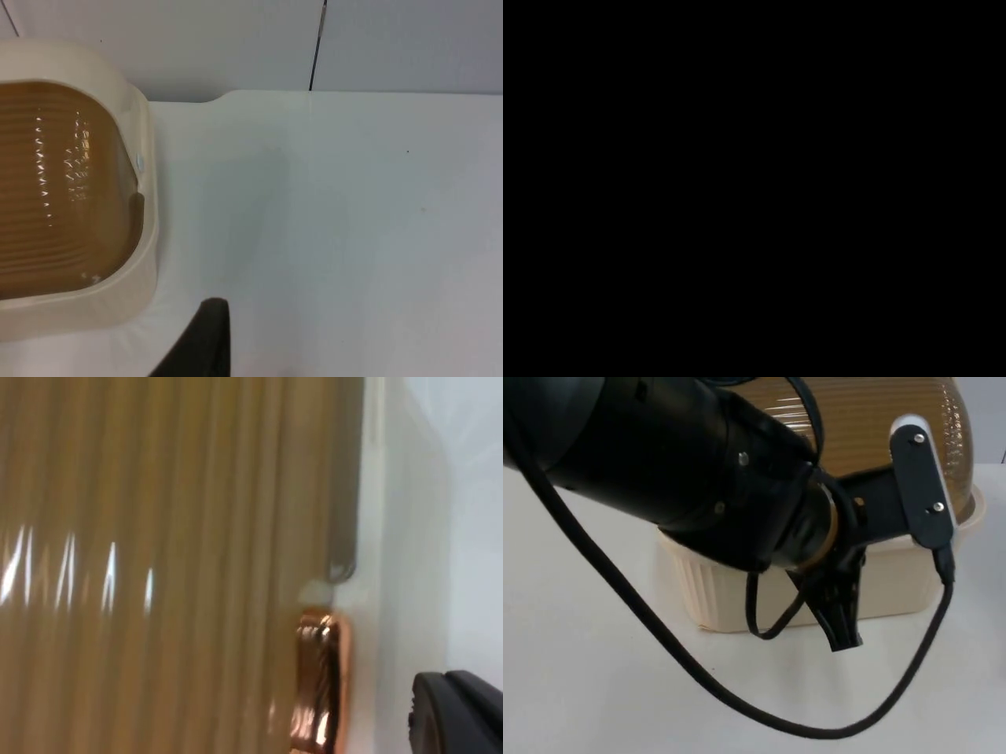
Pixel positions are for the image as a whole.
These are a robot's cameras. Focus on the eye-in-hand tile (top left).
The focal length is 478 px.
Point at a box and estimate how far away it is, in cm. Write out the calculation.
Position in the image: (145, 236)
Endpoints: (79, 46), (79, 328)
Span in pixels = 328 − 46 = 282 px
Real span ≈ 28.2 cm
Depth = focal length × real span / span in pixels = 478 × 28.2 / 282 = 47.8 cm
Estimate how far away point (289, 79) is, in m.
0.704
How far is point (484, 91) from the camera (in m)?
0.723
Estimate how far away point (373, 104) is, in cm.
70.6
